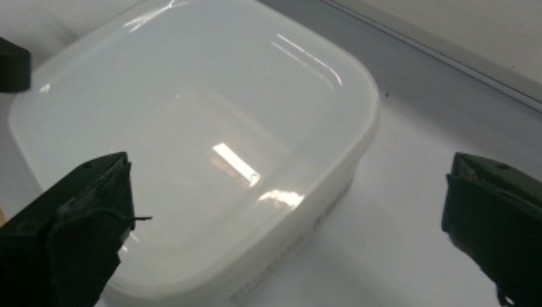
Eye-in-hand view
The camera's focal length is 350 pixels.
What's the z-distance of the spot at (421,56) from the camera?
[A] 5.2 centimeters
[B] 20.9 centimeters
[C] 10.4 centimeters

B

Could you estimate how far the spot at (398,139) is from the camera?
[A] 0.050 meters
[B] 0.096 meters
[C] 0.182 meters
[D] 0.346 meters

C

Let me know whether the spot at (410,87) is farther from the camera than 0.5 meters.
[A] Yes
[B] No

B

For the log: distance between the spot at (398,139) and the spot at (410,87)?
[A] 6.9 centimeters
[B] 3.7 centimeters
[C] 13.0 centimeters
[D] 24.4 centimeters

B

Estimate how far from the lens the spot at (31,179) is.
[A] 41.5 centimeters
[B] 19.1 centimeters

B

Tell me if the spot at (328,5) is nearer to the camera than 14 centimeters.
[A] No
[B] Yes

A

